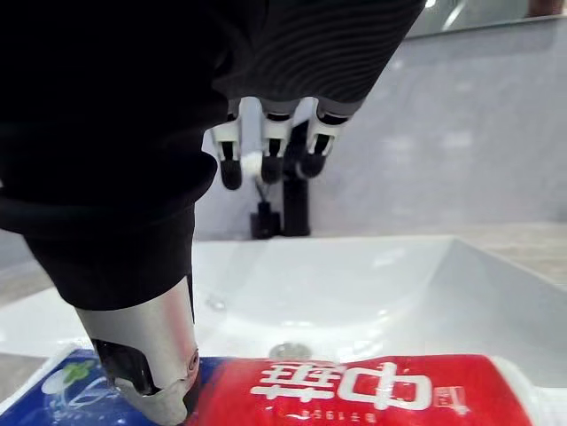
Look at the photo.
Say the depth of the spot at pixel <466, 385>. I need it in m. Answer in a sentence.
Answer:
The depth of the spot at pixel <466, 385> is 0.081 m.
What's the spatial distance between the tube at pixel <354, 386> and the spot at pixel <466, 385> in m? Answer in a sentence.
Answer:
The distance of the tube at pixel <354, 386> from the spot at pixel <466, 385> is about 0.034 m.
Let me check the distance from the spot at pixel <459, 43> to the spot at pixel <442, 44>. I need it in m. Answer in a sentence.
Answer:
A straight line from the spot at pixel <459, 43> to the spot at pixel <442, 44> would be 0.024 m long.
Give the depth of the tube at pixel <354, 386> relative to the camera. I need it in m. Answer in a sentence.
Answer:
The camera's distance to the tube at pixel <354, 386> comes out to 0.084 m.
How far is the spot at pixel <375, 197> from where the picture was taken in m? Answer in a sentence.
Answer:
The camera is separated from the spot at pixel <375, 197> by 0.492 m.
